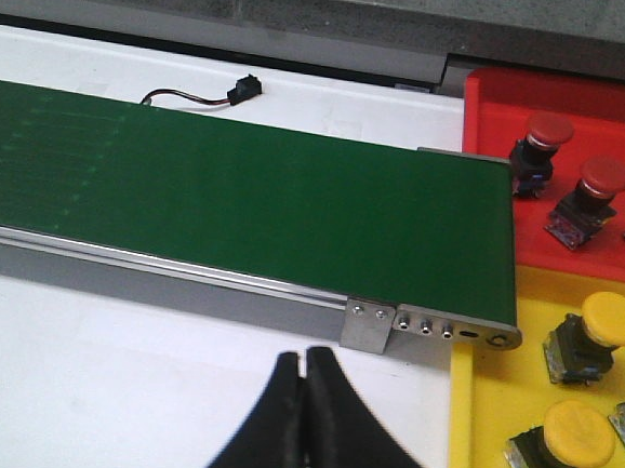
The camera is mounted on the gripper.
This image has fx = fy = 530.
**Where is the yellow button at pixel 579,436 vertically relative to where my hand is pointing, in the wrist camera image? Answer in millimeters.**
down: 130mm

**please estimate depth for the red button at pixel 549,128
Answer in millimeters.**
around 446mm

**Could you tell me the side and height adjustment to line the gripper up with the red button at pixel 549,128? Answer in millimeters.**
right: 201mm, up: 6mm

**Please report the distance between the fingertips and the yellow tray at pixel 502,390. Answer in millimeters.**
around 316mm

